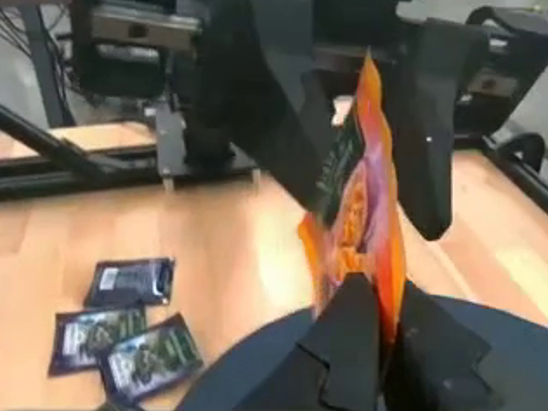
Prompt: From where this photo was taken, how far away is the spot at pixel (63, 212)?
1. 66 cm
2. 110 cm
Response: 1.

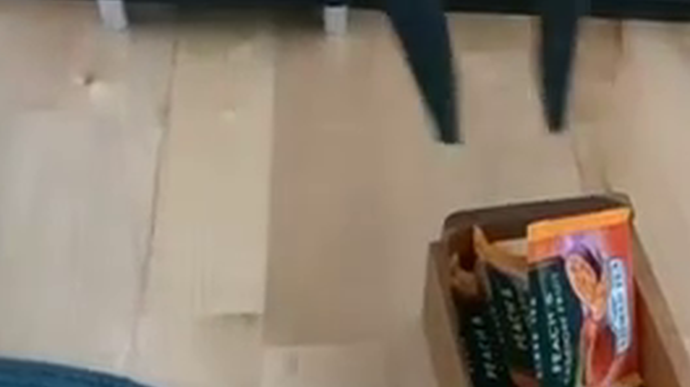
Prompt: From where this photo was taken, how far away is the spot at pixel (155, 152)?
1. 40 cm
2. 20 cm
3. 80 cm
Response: 1.

